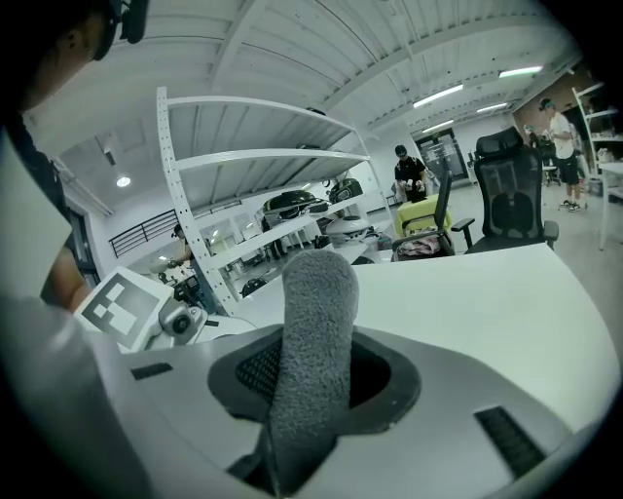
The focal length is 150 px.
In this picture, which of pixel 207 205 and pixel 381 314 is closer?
pixel 381 314

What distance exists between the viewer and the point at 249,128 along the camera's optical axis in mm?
896

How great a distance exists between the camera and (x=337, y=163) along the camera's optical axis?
1.355 m

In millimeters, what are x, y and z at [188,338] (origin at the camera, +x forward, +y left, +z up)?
(95, 112, -78)

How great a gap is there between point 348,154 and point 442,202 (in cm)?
94.4

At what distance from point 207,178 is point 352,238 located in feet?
3.930

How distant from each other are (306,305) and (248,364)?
42 mm

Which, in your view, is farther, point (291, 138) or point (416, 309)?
point (291, 138)

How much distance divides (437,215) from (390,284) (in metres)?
0.926

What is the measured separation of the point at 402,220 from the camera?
6.184ft

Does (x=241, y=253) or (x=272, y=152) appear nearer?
(x=241, y=253)

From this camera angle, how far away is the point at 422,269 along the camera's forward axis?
0.367 m

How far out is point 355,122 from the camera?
116.74 inches

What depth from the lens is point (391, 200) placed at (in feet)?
15.593

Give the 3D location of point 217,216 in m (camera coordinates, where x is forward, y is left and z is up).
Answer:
(5.693, 4.225, 1.487)

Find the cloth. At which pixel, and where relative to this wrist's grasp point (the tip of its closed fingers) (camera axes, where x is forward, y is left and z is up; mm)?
(313, 313), offset (-39, -7, 23)

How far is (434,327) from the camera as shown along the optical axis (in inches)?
7.91

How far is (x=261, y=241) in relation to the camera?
62.2 centimetres
